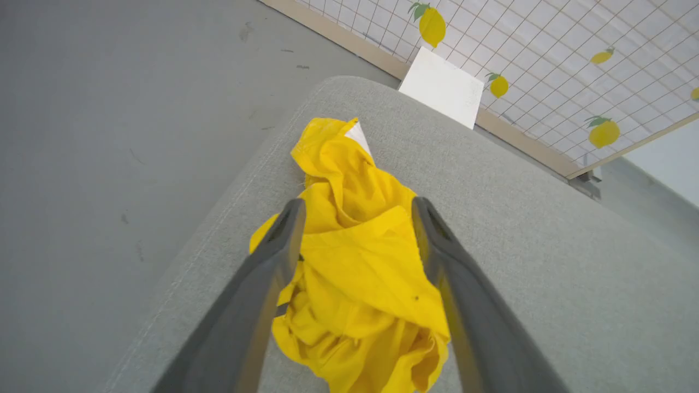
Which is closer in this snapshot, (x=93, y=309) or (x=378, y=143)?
(x=378, y=143)

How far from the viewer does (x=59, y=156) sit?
574mm

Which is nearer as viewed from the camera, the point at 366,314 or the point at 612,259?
the point at 366,314

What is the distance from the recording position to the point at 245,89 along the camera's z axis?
0.757m

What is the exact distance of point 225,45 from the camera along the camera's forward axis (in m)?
0.800

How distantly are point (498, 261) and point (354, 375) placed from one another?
20.0 centimetres

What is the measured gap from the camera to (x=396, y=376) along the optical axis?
0.534 feet

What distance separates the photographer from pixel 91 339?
464 millimetres

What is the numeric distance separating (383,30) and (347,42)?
133 mm

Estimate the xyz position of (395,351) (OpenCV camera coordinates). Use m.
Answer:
(0.031, 0.105, 0.170)

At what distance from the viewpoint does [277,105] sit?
760mm

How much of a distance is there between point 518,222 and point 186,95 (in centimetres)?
79.8

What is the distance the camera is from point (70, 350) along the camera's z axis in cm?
45.0

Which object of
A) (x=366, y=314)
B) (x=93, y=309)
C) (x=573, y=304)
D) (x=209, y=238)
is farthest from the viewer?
(x=93, y=309)

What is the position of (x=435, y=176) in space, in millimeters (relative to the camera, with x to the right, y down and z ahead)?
(105, -13, 319)

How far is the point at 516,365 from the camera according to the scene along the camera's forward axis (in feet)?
0.181

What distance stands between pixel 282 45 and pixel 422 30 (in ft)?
1.416

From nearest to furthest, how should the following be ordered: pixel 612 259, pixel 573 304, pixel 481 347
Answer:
pixel 481 347, pixel 573 304, pixel 612 259

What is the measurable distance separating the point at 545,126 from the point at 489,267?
29.95 inches

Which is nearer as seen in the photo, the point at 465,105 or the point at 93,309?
the point at 93,309

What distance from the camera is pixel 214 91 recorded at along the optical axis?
732 millimetres

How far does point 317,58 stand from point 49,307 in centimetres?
88.5

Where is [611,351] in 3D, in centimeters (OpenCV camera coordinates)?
(29.2, 18.2, 27.5)
